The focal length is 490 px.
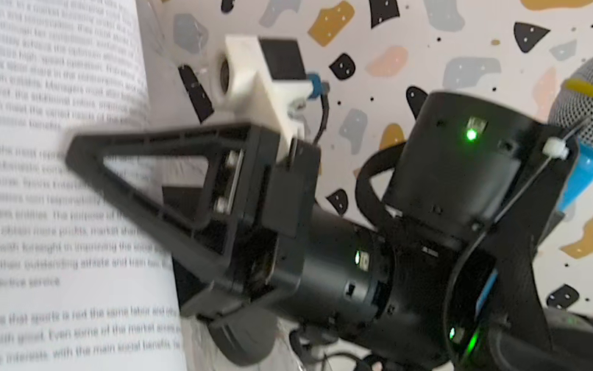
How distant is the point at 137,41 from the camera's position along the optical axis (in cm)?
24.7

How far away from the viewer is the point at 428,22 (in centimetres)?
46.9

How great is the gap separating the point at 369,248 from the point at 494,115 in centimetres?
7.6

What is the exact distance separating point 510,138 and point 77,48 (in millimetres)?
198

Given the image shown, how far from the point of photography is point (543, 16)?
1.523 feet

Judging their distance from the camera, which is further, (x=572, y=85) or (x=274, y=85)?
(x=572, y=85)

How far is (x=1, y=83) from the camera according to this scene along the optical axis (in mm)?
189

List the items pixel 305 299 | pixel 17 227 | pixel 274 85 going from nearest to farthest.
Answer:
pixel 17 227, pixel 305 299, pixel 274 85

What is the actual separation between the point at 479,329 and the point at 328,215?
0.081m

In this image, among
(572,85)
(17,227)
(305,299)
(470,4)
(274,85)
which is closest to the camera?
(17,227)

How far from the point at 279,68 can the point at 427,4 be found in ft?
0.799

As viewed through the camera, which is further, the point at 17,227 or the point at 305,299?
the point at 305,299

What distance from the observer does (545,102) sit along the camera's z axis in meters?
0.483

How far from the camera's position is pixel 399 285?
24.3 centimetres

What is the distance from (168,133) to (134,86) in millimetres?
42

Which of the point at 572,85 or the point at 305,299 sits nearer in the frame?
the point at 305,299

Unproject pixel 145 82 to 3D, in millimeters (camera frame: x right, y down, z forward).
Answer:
(-77, -48, 239)

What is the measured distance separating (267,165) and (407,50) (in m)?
0.307

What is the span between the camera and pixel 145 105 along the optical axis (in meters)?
0.233

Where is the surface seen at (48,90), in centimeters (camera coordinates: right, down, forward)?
(-10.9, -3.9, 20.1)

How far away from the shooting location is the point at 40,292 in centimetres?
16.5

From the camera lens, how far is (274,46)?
27.5 centimetres

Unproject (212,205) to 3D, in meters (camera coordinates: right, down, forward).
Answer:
(-0.036, 0.008, 0.200)
